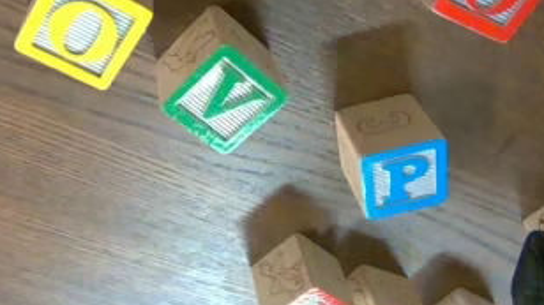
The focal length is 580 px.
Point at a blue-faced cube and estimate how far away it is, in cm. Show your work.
Pixel: (391, 138)
Endpoints: (380, 101), (408, 210)
Size in the image = sqrt((408 - 380)^2 + (210 - 101)^2) = 113 px
Physical size ≈ 4.1 cm
Distance from the camera = focal length * physical size / size in the image = 580 * 4.1 / 113 = 21.0 cm
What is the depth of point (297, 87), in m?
0.21
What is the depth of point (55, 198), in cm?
23.1
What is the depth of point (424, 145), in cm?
19.4
